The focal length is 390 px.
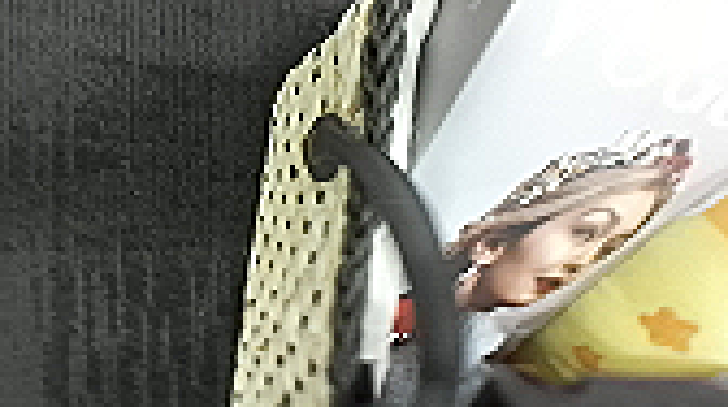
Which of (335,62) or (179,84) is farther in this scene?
(179,84)

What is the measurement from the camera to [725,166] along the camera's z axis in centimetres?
19.0

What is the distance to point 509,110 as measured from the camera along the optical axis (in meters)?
0.14

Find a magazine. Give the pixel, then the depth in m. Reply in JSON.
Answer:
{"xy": [569, 188], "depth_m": 0.173}

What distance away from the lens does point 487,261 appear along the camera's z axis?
199 millimetres

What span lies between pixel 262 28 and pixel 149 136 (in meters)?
0.11

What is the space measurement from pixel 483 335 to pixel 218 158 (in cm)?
20.8

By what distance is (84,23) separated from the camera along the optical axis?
23.6 centimetres

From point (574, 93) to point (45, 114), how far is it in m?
0.28

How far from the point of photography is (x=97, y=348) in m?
0.24

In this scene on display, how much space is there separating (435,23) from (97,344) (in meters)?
0.27

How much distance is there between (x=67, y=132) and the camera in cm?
23.4

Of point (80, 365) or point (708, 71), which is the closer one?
point (708, 71)

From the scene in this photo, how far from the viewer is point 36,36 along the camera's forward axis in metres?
0.23

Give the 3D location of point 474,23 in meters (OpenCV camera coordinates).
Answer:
(0.037, -0.061, 0.124)

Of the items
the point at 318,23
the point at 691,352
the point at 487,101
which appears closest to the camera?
the point at 487,101

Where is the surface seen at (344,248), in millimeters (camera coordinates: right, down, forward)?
(-5, 13, 146)

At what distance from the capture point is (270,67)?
28.5 cm
